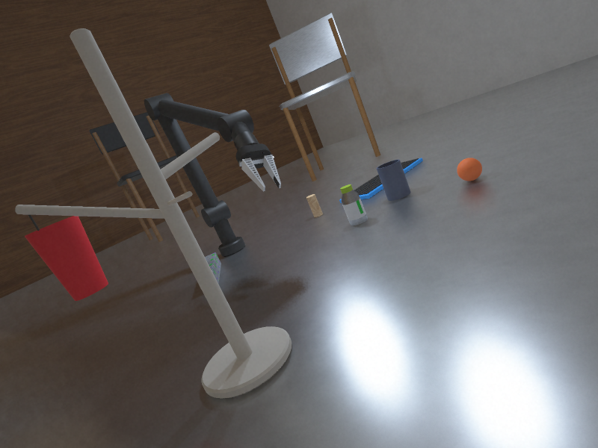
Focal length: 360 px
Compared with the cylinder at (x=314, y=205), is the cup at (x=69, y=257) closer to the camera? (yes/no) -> Yes
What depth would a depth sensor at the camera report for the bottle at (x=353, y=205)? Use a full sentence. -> From where the picture was taken, the bottle at (x=353, y=205) is about 91.0 cm away.
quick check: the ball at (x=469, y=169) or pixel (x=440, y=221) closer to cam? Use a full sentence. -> Of the two, the ball at (x=469, y=169) and pixel (x=440, y=221), the one nearest the camera is pixel (x=440, y=221).
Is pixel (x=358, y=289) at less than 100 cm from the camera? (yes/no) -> Yes
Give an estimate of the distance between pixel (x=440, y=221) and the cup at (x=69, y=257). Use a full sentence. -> The estimated distance from the cup at (x=69, y=257) to pixel (x=440, y=221) is 64.2 cm.
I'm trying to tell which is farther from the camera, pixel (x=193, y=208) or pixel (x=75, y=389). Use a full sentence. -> When pixel (x=193, y=208) and pixel (x=75, y=389) are compared by camera distance, the farther is pixel (x=193, y=208).
